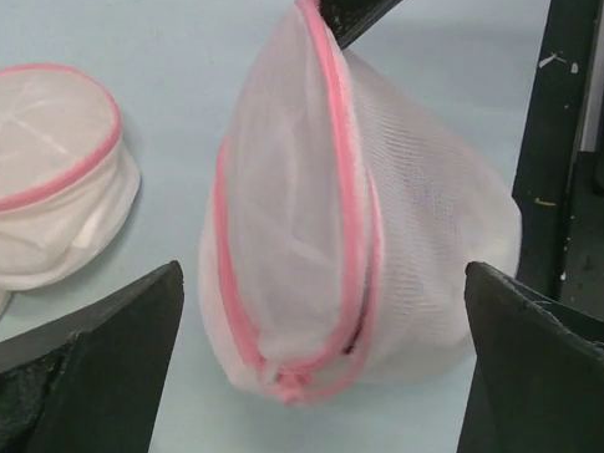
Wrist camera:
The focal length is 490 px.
Measure the straight-line distance from the surface at 115,54 to the surface at 358,274. Reply in plain English.
Answer:
The distance from the surface at 115,54 to the surface at 358,274 is 47 centimeters.
How far is the surface at 477,110 from me, looking through this camera? Reply in plain English.
Answer:
The distance from the camera to the surface at 477,110 is 38 centimeters.
If I'm looking through this camera, how far away is the surface at 514,417? Reply in plain English.
Answer:
From the lens, the surface at 514,417 is about 11 centimeters away.
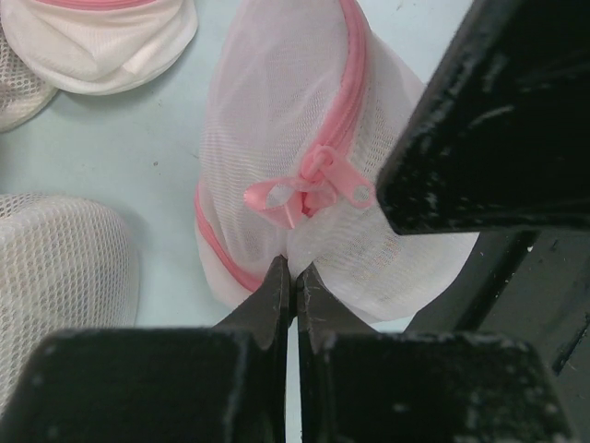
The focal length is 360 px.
Measure the straight-line distance from the surface at 222,80 to the surface at 195,278. Reply in plain English.
Answer:
The distance from the surface at 222,80 to the surface at 195,278 is 17 centimeters.
How far is the surface at 33,337 from me, looking through this camera? Reply in plain English.
Answer:
The distance from the camera to the surface at 33,337 is 17 centimeters.
If I'm looking through this camera, how far away is the surface at 152,163? Reply in plain English.
Answer:
From the lens, the surface at 152,163 is about 31 centimeters away.
